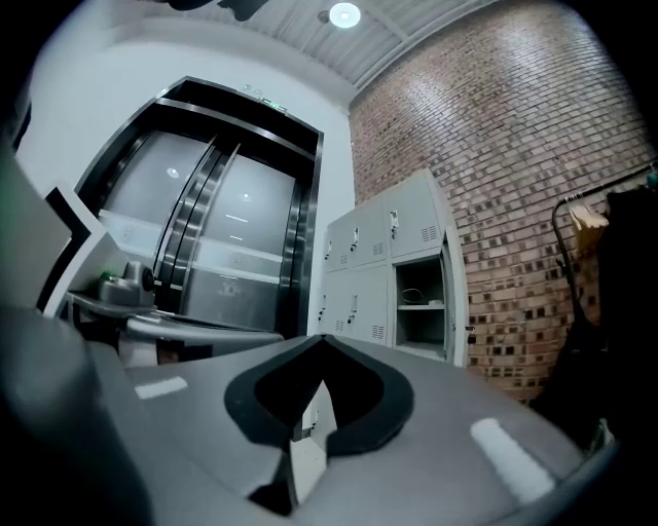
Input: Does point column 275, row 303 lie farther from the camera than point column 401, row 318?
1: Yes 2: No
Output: 1
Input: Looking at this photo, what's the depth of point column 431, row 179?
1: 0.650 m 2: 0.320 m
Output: 1
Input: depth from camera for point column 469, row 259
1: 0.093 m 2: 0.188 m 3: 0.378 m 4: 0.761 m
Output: 4
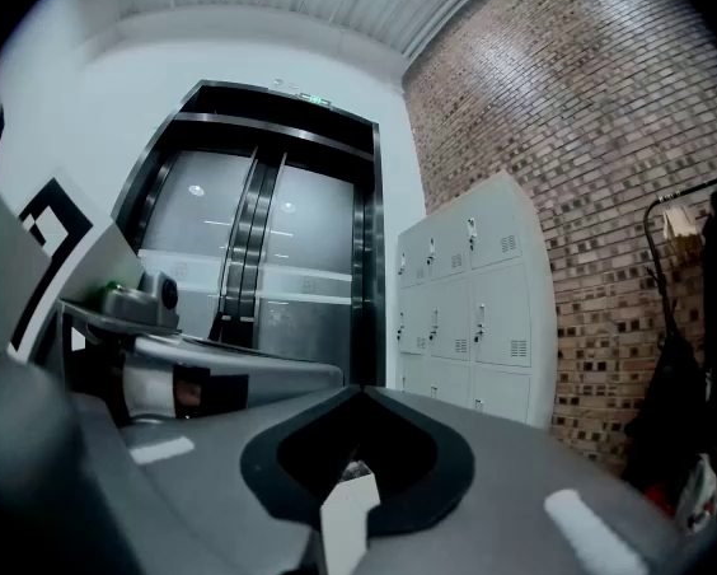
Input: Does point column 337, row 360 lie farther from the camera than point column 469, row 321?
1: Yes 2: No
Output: 1
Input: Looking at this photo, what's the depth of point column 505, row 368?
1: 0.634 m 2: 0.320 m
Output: 1
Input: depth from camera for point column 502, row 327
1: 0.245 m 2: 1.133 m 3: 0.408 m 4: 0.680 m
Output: 4
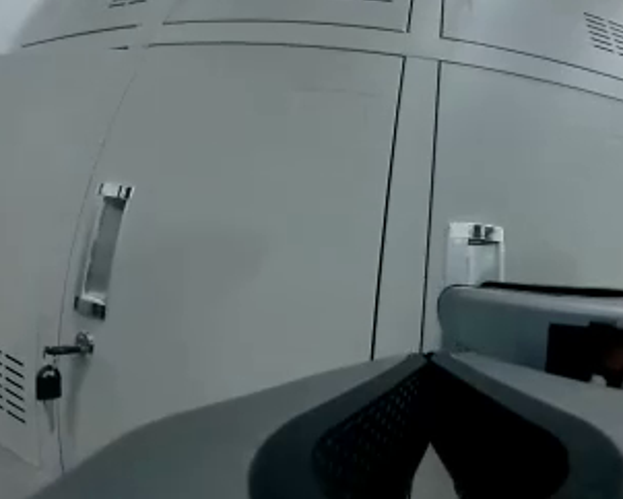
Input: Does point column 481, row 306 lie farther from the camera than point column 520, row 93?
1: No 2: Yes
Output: 1
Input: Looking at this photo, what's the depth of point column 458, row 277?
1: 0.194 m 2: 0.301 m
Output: 1
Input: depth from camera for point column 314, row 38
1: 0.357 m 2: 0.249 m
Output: 2
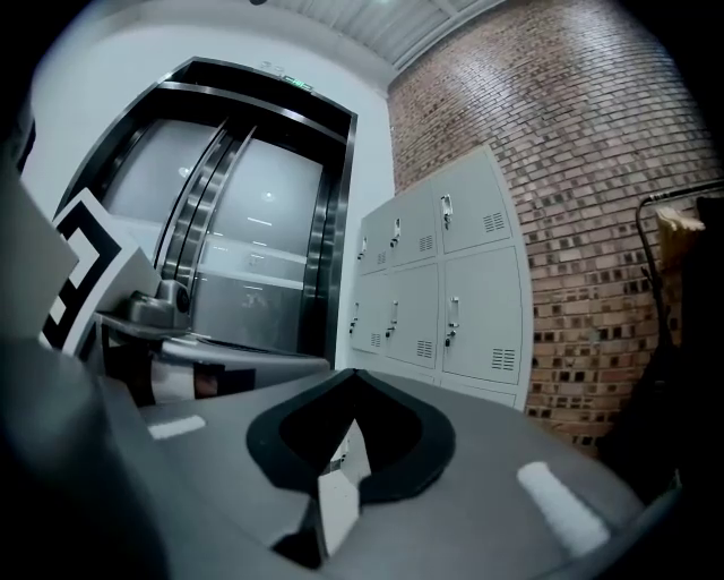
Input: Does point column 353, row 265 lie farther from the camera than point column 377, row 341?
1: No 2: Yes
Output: 2
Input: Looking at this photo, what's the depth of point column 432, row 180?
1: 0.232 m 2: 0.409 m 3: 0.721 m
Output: 3
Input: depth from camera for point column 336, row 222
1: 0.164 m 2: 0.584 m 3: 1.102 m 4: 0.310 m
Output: 3
